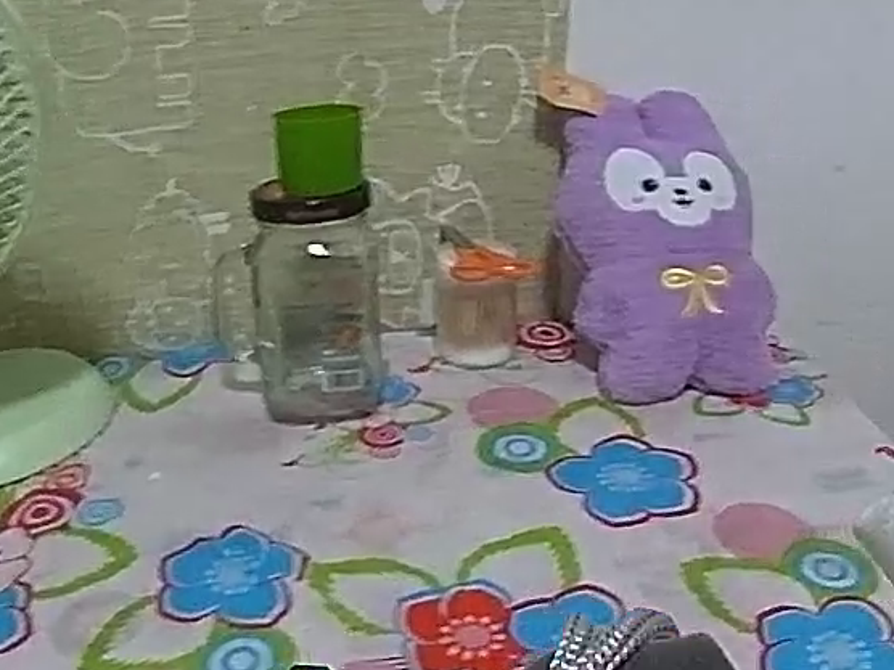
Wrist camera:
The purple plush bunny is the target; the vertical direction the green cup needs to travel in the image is down.
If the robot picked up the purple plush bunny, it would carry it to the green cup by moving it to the left in the frame.
